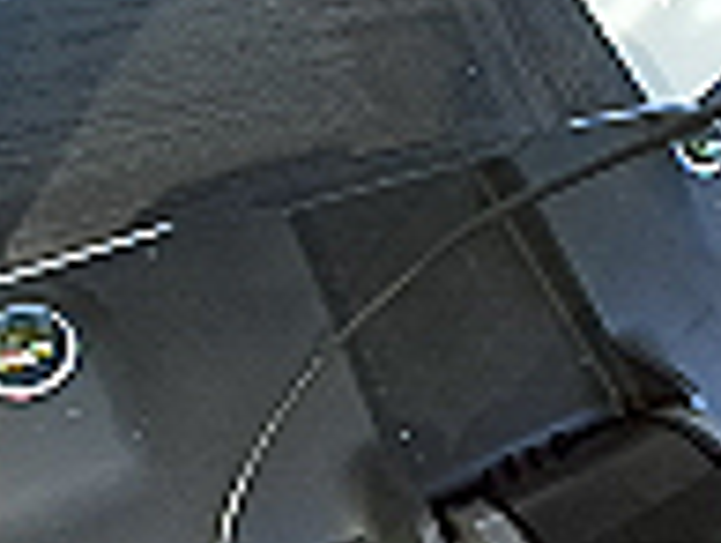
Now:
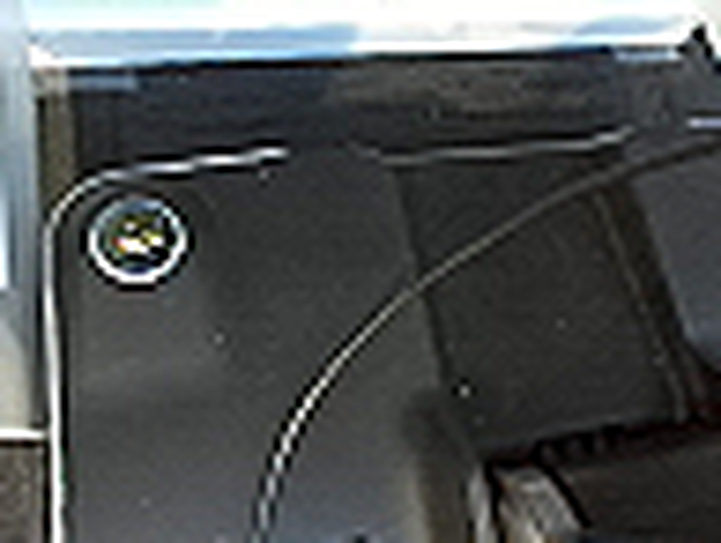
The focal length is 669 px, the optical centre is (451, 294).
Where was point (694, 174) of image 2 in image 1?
[587, 172]
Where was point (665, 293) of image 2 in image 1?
[580, 294]
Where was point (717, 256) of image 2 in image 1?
[622, 248]
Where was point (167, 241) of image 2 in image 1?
[57, 346]
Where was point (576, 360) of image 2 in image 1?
[506, 377]
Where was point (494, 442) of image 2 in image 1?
[440, 480]
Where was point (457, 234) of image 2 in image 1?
[366, 274]
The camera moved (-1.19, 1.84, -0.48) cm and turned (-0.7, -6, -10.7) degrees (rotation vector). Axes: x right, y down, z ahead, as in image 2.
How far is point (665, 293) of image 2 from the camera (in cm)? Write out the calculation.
Match in image 1: (580, 294)
Lens distortion: small
With the camera's turn undone = (580, 294) rotated by (0.7, 6, 10.7) degrees = (652, 317)
Disparity in y = 317 - 293 = 24 px
Pixels from centre = 317 - 294 = 23 px
Depth = (focal length * move down - pixels from centre * move ahead) / disparity = (669 * 1.84 - 23 * (-0.48)) / 24 = (1230.96 - (-11.04)) / 24 = 1242 / 24 = 51.8 cm
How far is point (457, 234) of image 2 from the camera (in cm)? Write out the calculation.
Match in image 1: (366, 274)
Lens distortion: small
With the camera's turn undone = (366, 274) rotated by (0.7, 6, 10.7) degrees = (442, 257)
Disparity in y = 257 - 234 = 23 px
Pixels from centre = 257 - 294 = -37 px
Depth = (focal length * move down - pixels from centre * move ahead) / disparity = (669 * 1.84 - (-37) * (-0.48)) / 23 = (1230.96 - 17.76) / 23 = 1213.2 / 23 = 52.7 cm
